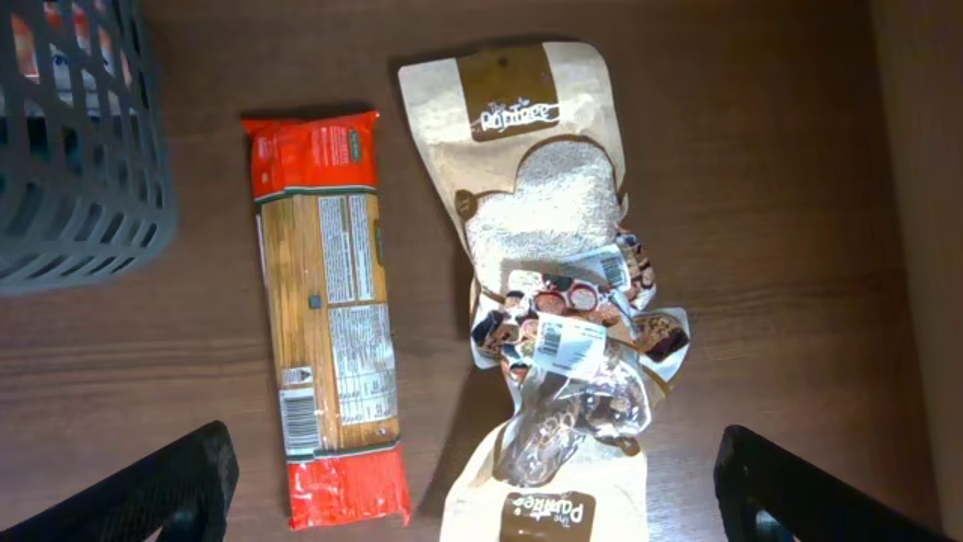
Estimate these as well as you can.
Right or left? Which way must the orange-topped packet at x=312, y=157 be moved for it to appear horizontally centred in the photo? right
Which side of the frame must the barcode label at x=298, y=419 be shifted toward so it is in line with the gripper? right
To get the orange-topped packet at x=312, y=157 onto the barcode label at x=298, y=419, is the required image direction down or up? down
